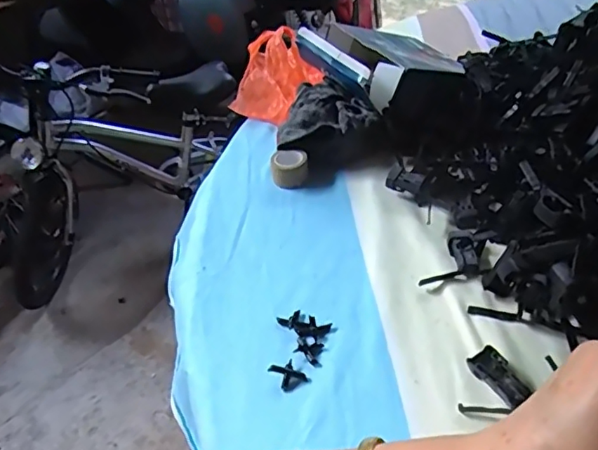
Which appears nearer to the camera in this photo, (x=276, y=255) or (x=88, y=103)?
(x=276, y=255)

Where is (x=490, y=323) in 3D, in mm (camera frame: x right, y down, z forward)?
(141, 72, 406)

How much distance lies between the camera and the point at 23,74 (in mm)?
1278

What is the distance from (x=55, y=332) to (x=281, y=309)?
4.754ft

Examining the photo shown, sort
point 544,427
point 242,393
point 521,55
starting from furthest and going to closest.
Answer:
1. point 521,55
2. point 242,393
3. point 544,427

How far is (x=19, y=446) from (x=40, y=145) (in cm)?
74.2

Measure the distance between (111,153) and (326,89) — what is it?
3.671 feet

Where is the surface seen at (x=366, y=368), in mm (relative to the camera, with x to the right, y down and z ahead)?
(48, 101, 391)

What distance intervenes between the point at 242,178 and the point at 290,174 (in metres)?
0.059

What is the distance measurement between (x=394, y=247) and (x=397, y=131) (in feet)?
0.465

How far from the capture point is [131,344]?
1.517m

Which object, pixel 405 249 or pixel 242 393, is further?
pixel 405 249

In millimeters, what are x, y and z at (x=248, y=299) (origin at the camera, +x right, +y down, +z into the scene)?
(-42, 61, 451)

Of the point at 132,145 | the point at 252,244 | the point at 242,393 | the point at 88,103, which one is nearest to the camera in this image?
the point at 242,393

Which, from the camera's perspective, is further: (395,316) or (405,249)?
(405,249)

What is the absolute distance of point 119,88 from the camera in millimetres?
1271

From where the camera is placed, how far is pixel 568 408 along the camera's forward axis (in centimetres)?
20.6

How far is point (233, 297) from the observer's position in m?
0.454

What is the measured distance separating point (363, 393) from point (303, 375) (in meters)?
0.045

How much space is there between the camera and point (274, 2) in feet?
6.572

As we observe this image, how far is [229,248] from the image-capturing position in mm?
505

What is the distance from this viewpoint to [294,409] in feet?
1.230

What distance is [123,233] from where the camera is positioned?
1.937 metres
